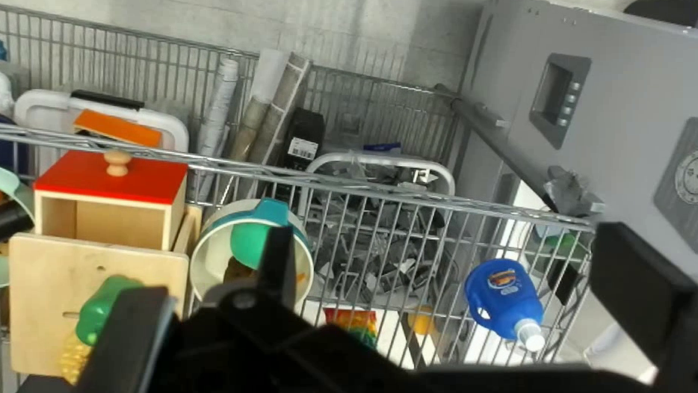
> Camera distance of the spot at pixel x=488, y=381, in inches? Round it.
About 4 in.
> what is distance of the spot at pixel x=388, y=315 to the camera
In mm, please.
About 1250 mm.
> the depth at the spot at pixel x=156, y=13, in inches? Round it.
About 46 in.
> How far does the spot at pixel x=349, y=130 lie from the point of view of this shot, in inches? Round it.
About 45 in.
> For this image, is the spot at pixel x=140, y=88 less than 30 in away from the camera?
No.
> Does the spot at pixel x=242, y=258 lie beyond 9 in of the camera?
Yes.
